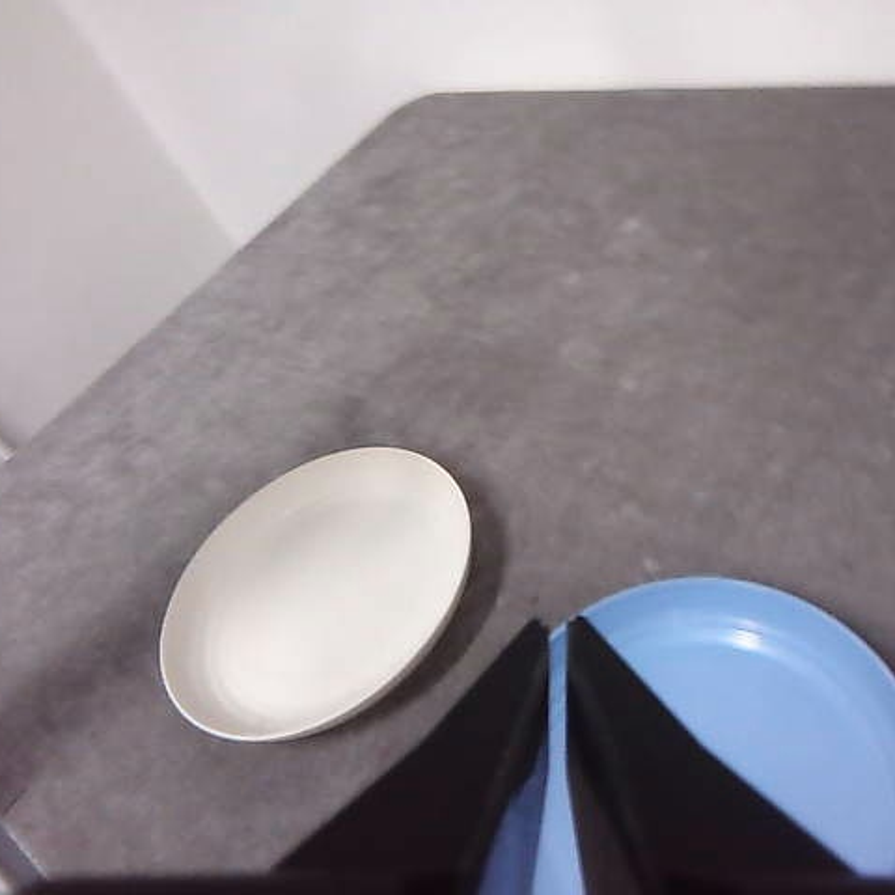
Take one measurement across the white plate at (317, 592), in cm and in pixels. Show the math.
Real size ≈ 19.7 cm
Edges: (185, 716), (450, 475)
Apparent size = √((450 − 185)² + (716 − 475)²) = 358 px
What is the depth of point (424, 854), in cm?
6.9
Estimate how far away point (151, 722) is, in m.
0.500
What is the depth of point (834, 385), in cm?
49.6
